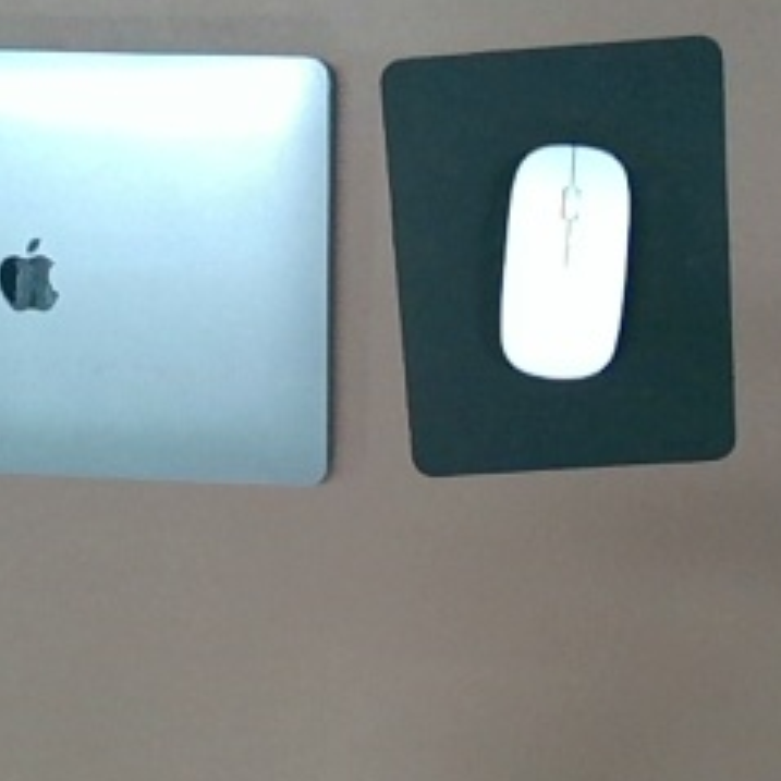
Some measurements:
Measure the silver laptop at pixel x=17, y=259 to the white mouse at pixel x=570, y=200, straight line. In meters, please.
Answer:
0.276 meters
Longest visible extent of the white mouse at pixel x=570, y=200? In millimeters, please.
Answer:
112 millimeters
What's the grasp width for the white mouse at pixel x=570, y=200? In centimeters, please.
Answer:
5.8 centimeters
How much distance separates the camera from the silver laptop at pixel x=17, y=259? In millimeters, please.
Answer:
631 millimeters
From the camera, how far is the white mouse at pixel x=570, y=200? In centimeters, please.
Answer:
60.4 centimeters
